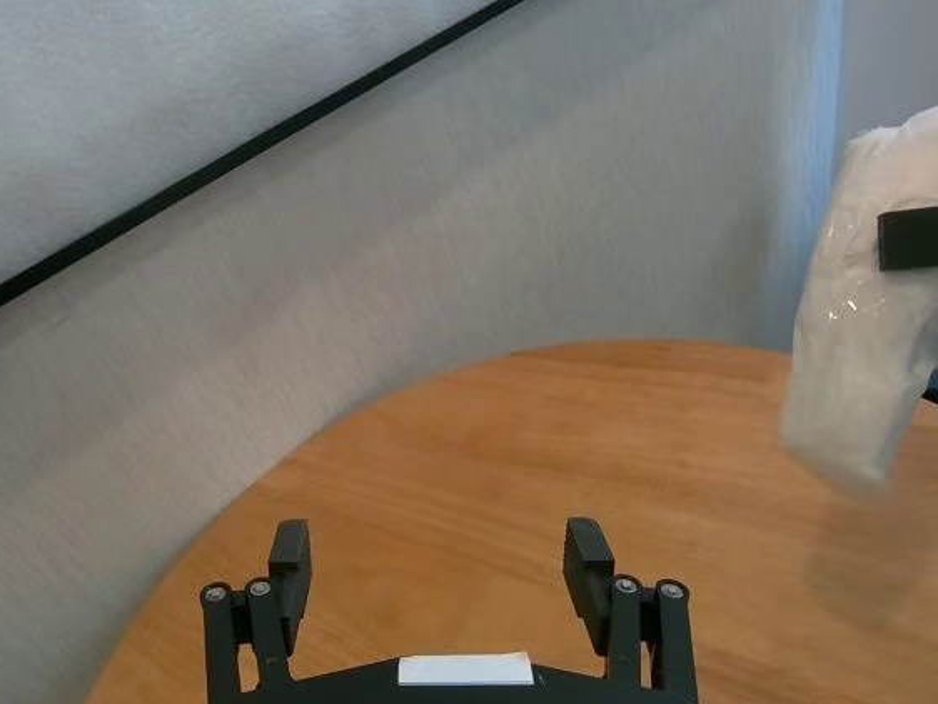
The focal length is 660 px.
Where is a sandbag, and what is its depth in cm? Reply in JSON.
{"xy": [870, 304], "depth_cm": 21.5}
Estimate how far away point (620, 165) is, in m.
0.756
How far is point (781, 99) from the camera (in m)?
0.936
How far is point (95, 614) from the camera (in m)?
0.508
